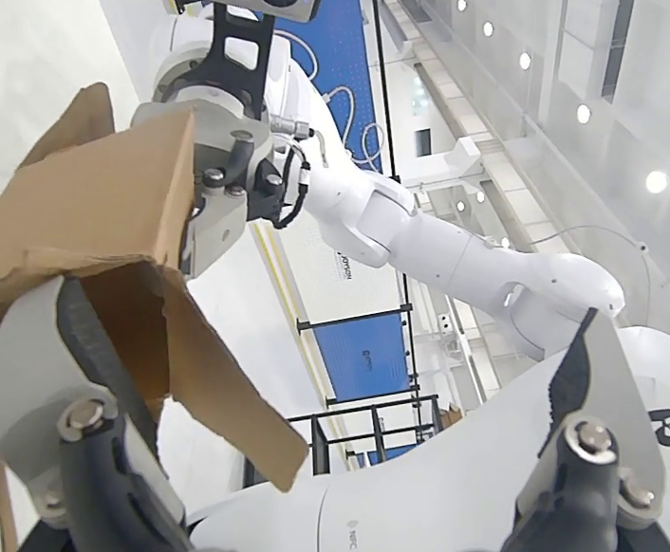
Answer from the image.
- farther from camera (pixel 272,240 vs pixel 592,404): pixel 272,240
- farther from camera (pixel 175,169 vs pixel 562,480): pixel 175,169
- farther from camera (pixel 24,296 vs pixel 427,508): pixel 427,508
